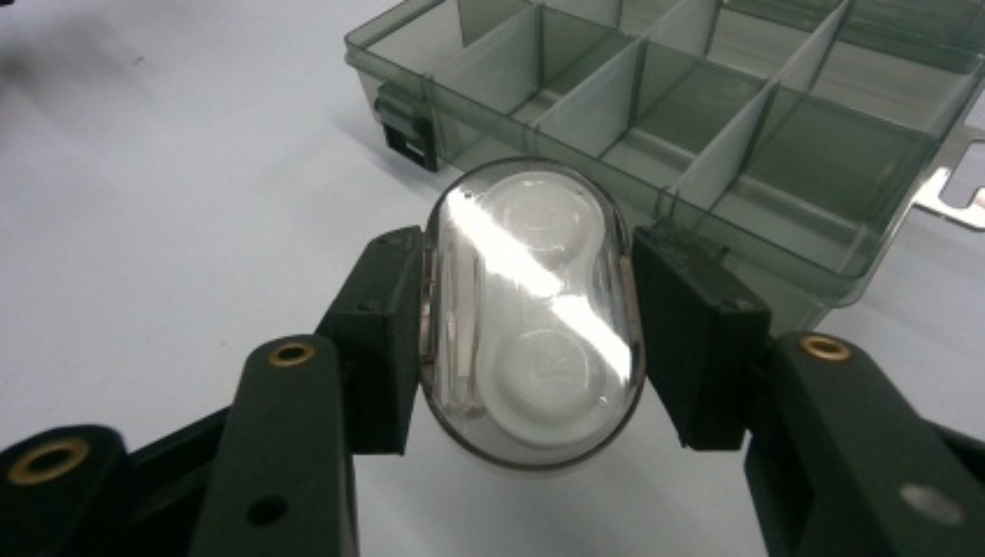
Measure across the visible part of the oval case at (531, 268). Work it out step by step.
Actual size ≈ 5.7 cm
Opposite edges: (531, 158), (531, 467)
Apparent size = 467 - 158 = 309 px
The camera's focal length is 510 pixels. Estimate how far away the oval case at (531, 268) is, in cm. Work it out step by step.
Depth = focal length × actual size / apparent size = 510 × 5.7 / 309 = 9.4 cm
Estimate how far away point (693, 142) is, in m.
0.196
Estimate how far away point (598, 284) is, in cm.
9.5
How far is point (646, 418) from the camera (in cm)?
14.3
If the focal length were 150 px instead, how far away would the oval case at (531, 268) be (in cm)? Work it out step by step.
Depth = focal length × actual size / apparent size = 150 × 5.7 / 309 = 2.8 cm
